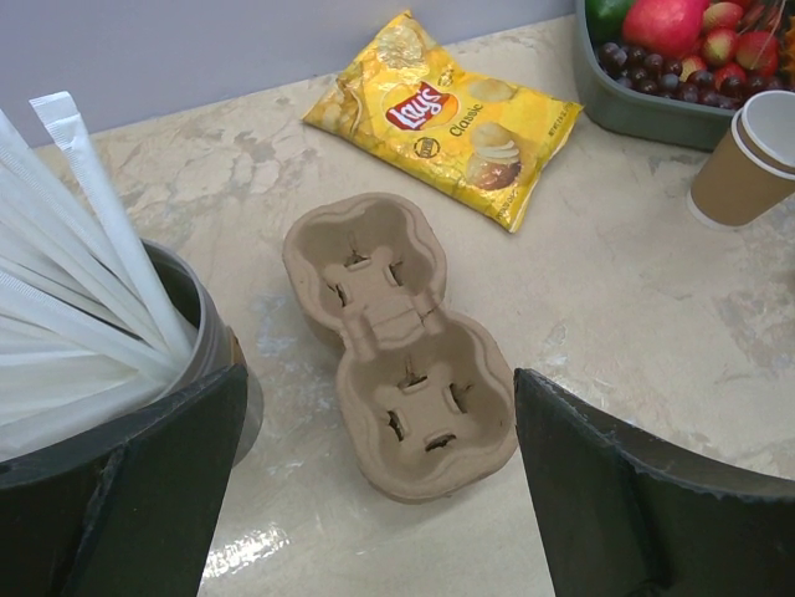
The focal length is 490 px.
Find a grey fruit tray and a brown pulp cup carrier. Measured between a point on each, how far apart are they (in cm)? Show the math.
Grey fruit tray: at (622, 111), depth: about 48.8 cm
Brown pulp cup carrier: at (424, 376), depth: about 33.7 cm
Difference across the image: about 32.1 cm
Depth difference = 48.8 - 33.7 = 15.1 cm
Total distance = sqrt(difference across the image^2 + depth difference^2) = sqrt(32.1^2 + 15.1^2) = 35.5 cm
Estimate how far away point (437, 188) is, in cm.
46.3
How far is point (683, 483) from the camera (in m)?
0.068
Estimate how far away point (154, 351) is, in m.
0.243
